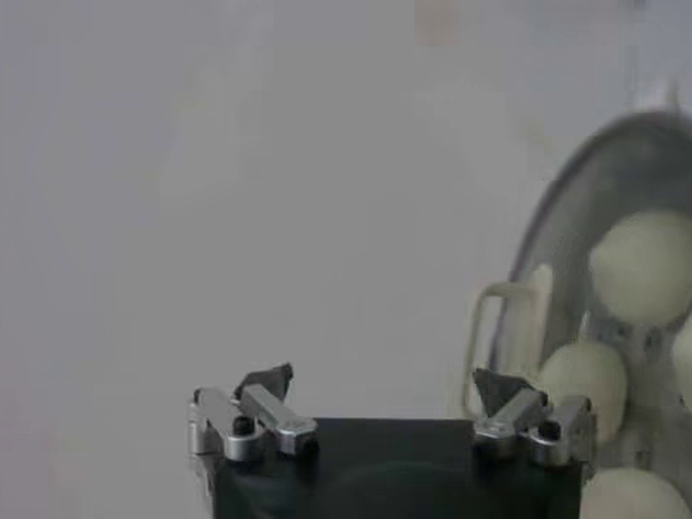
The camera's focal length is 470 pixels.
1. Give the depth of the surface at (413, 171) relative to the camera.
roughly 658 mm
2. What is the distance between the camera and the surface at (415, 95)?
roughly 676 mm
3. Using depth, how far is the surface at (413, 171) from the surface at (62, 394)?
roughly 561 mm
4. I'd like to know the distance between the surface at (216, 277) and the surface at (58, 206).
roughly 249 mm
5. Camera-to-surface at (58, 206) range?
roughly 667 mm
6. How far is the surface at (216, 277) from where the picture was taken?
roughly 646 mm
7. At what distance from the camera does the surface at (62, 394) appear?
roughly 623 mm
8. Roughly how far is the surface at (415, 95) from the surface at (181, 44) in the actual scene?
roughly 356 mm
